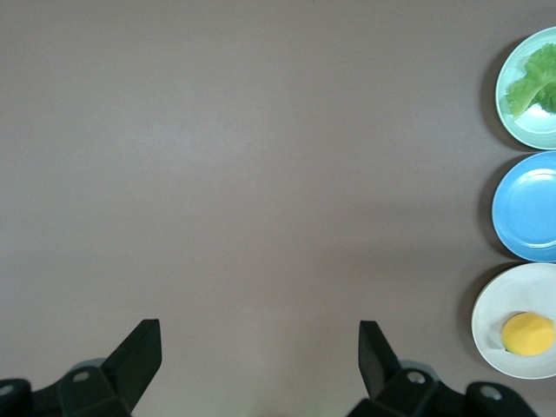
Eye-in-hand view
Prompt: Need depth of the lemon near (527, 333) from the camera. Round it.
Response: about 60 cm

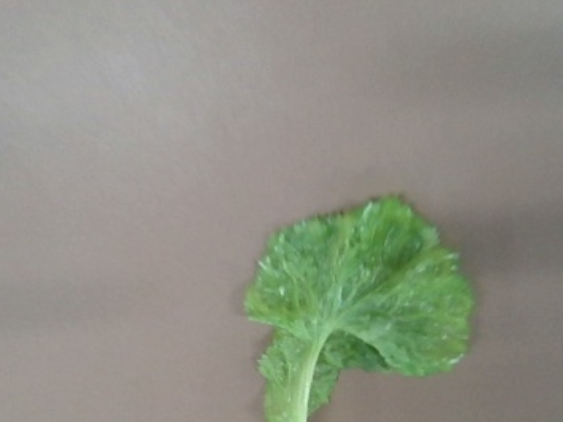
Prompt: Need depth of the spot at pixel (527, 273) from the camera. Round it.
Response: about 37 cm

